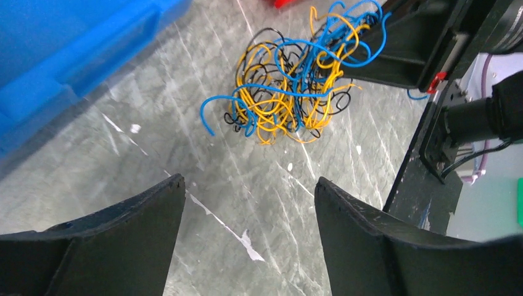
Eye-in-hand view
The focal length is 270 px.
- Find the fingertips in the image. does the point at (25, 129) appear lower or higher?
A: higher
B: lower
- A
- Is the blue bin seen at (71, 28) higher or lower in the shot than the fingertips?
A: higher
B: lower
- A
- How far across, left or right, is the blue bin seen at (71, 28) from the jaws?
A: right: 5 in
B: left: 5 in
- B
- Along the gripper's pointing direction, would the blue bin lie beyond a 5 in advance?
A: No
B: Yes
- A
